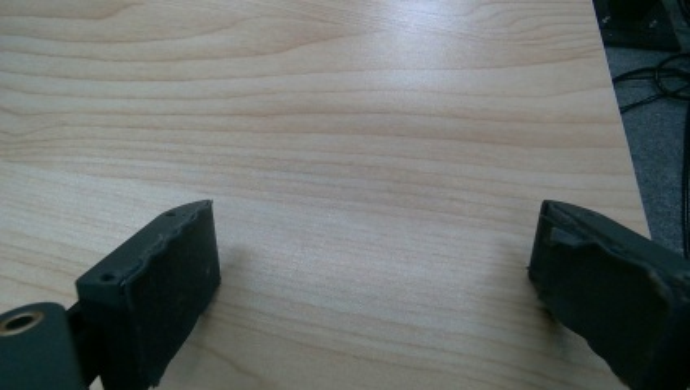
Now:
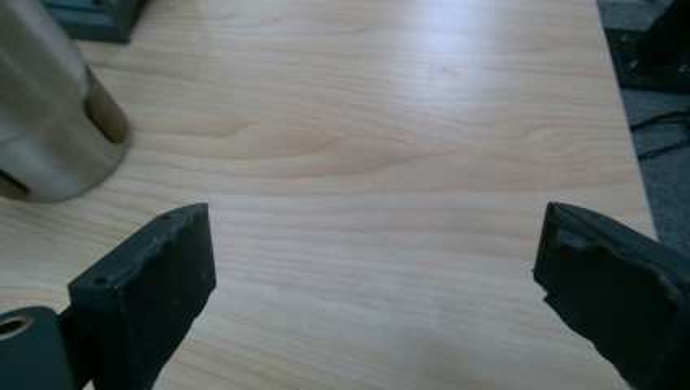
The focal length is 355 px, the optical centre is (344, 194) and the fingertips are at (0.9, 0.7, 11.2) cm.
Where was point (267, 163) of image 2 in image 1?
[151, 45]
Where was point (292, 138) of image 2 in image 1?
[184, 19]
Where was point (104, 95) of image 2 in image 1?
out of view
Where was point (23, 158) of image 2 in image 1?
out of view
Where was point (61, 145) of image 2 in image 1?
out of view
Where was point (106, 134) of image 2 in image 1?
out of view
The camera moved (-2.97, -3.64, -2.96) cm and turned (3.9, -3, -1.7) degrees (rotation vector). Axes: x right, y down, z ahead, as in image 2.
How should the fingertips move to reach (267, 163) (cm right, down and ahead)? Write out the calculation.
In image 1: (151, 45)
Lens distortion: small
With the camera's turn undone = (151, 45) rotated by (-3.9, 3, 1.7) degrees = (183, 71)
Disparity in y = 71 - 163 = -92 px
Pixels from centre = 71 - 194 = -123 px
Depth = (focal length * move down - pixels from centre * move ahead) / disparity = (355 * (-3.64) - (-123) * (-2.96)) / (-92) = (-1292.2 - 364.08) / (-92) = -1656.28 / (-92) = 18.0 cm
Right of the camera = (x - centre x) * depth / focal length = (267 - 344) * 18.0 / 355 = -3.9 cm
Down from the camera = (y - centre y) * depth / focal length = (163 - 194) * 18.0 / 355 = -1.6 cm
From the fingertips = (right, down, depth) - fingertips = (-3.9, -1.6, 18.0) - (0.9, 0.7, 11.2) = (-4.8, -2.3, 6.8) cm
Is that point where the fingertips would close? no
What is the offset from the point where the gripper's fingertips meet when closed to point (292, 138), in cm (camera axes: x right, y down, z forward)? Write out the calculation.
In image 1: (184, 19)
Lens distortion: small
With the camera's turn undone = (184, 19) rotated by (-3.9, 3, 1.7) degrees = (215, 47)
Disparity in y = 47 - 138 = -91 px
Pixels from centre = 47 - 194 = -147 px
Depth = (focal length * move down - pixels from centre * move ahead) / disparity = (355 * (-3.64) - (-147) * (-2.96)) / (-91) = (-1292.2 - 435.12) / (-91) = -1727.32 / (-91) = 19.0 cm
Right of the camera = (x - centre x) * depth / focal length = (292 - 344) * 19.0 / 355 = -2.8 cm
Down from the camera = (y - centre y) * depth / focal length = (138 - 194) * 19.0 / 355 = -3.0 cm
From the fingertips = (right, down, depth) - fingertips = (-2.8, -3.0, 19.0) - (0.9, 0.7, 11.2) = (-3.7, -3.7, 7.8) cm
Is that point where the fingertips would close? no
